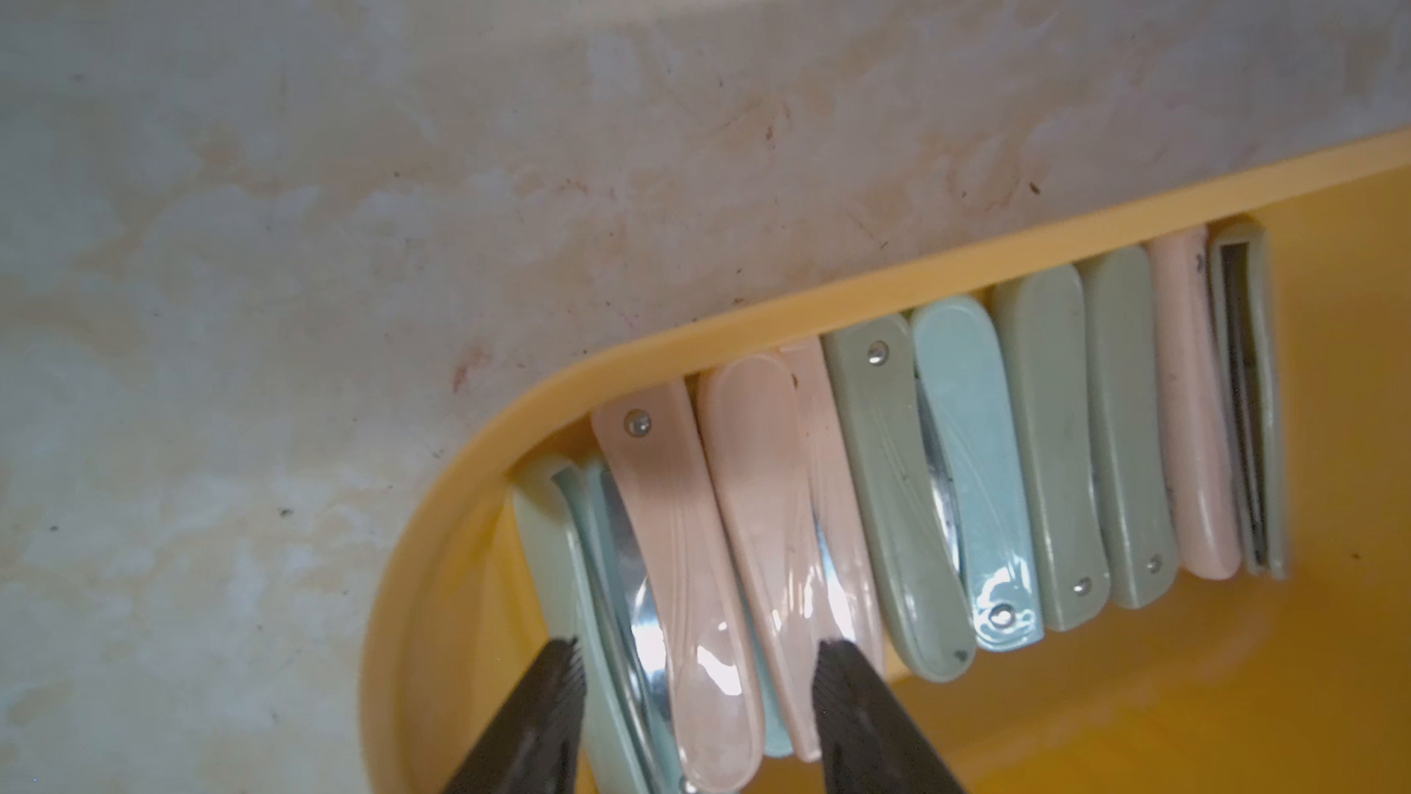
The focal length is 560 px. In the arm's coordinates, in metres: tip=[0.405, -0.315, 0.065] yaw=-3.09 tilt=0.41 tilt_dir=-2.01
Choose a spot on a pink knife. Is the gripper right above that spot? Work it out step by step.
Pink knife: pixel (688, 547)
Where the gripper would land: (654, 575)
Gap right in the picture ≈ 0.007 m
Gap up in the picture ≈ 0.005 m
Picture right, in the arm's axes = (cos(yaw), sin(yaw)) = (cos(-3.09), sin(-3.09)) = (-0.999, -0.052)
Picture up, in the arm's axes = (-sin(yaw), cos(yaw)) = (0.052, -0.999)
Move = gap right × picture right + gap up × picture up = 0.007 × (-0.999, -0.052) + 0.005 × (0.052, -0.999) = (-0.007, -0.005) m
New position = tip + move = (0.405, -0.315) + (-0.007, -0.005) = (0.398, -0.320) m
Distance to move = √((-0.007)² + (-0.005)²) = 0.009 m
Lined up (within 0.02 m)? 0.009 < 0.02, so yes
